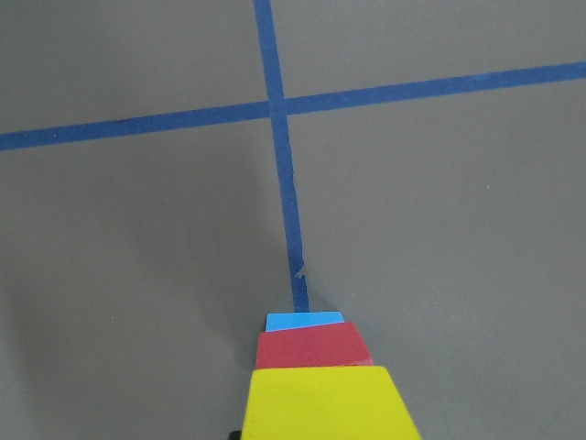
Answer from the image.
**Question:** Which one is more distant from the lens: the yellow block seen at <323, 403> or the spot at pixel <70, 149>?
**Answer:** That would be the spot at pixel <70, 149>.

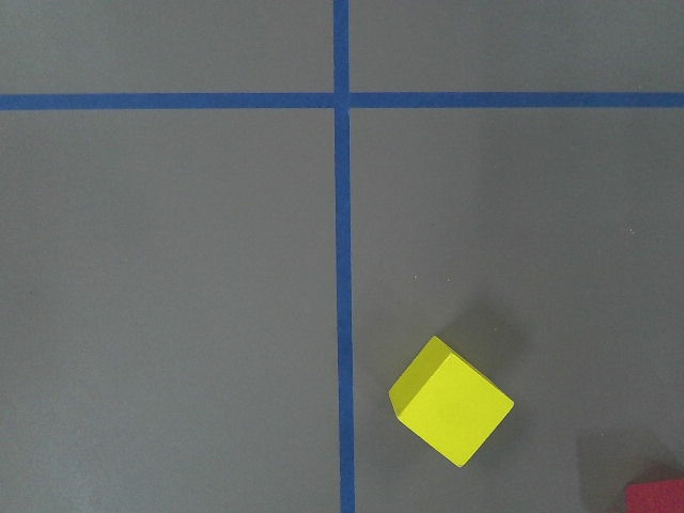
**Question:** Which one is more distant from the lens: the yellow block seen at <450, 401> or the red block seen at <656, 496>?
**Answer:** That would be the red block.

